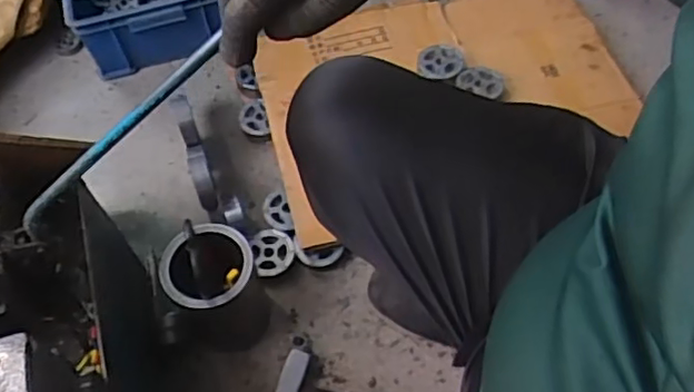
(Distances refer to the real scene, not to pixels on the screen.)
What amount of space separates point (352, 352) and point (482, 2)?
744mm

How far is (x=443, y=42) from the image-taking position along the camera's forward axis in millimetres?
1187

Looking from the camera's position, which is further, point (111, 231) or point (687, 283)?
point (111, 231)

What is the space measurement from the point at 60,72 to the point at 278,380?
2.543ft

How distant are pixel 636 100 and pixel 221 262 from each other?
76.5 cm

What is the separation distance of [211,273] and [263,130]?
384 millimetres

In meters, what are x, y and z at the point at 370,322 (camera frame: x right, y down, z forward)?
(0.036, 0.190, 0.971)

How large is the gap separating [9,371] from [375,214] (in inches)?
12.32

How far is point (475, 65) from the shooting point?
3.713ft

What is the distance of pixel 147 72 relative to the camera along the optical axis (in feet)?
4.203

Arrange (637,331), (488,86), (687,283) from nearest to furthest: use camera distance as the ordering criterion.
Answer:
(687,283), (637,331), (488,86)

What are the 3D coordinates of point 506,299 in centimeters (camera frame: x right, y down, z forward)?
(11.5, 7.4, 46.6)

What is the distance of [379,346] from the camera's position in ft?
3.127

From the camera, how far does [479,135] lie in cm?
58.9

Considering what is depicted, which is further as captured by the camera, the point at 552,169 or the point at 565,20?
the point at 565,20

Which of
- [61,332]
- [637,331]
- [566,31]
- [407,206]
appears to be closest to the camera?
[637,331]

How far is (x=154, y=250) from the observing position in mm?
1048

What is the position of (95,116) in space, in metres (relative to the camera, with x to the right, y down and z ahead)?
(-0.488, -0.154, 1.250)

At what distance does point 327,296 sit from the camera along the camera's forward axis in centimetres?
99.2

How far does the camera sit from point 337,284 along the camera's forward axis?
3.284ft

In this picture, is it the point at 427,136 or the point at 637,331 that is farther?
the point at 427,136

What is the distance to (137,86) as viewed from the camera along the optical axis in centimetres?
128.2

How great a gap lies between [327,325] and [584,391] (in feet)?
2.080
